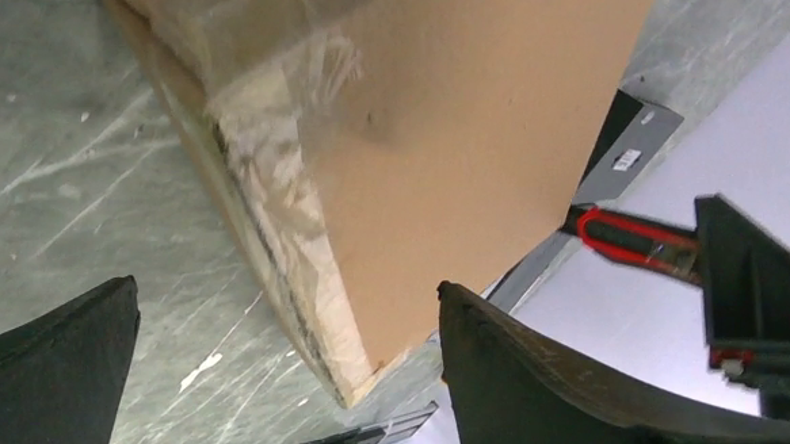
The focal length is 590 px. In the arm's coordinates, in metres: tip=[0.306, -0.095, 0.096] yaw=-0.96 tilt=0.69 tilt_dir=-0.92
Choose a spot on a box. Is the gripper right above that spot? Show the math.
Box: pixel (381, 37)
Spot straight below the gripper: (130, 122)
Error right in the image: about 0.049 m
Error up in the image: about 0.042 m
Image right, in the arm's axes = (cos(yaw), sin(yaw)) = (cos(-0.96), sin(-0.96)) = (0.574, -0.819)
Image up, in the arm's axes = (-sin(yaw), cos(yaw)) = (0.819, 0.574)
Move = error right * image right + error up * image up = 0.049 * (0.574, -0.819) + 0.042 * (0.819, 0.574) = (0.063, -0.016) m
Target = tip + move = (0.306, -0.095) + (0.063, -0.016) = (0.369, -0.111) m
Length of the move = sqrt(0.063^2 + (-0.016)^2) = 0.065 m
Lined up (within 0.02 m)? 0.065 >= 0.02, so no
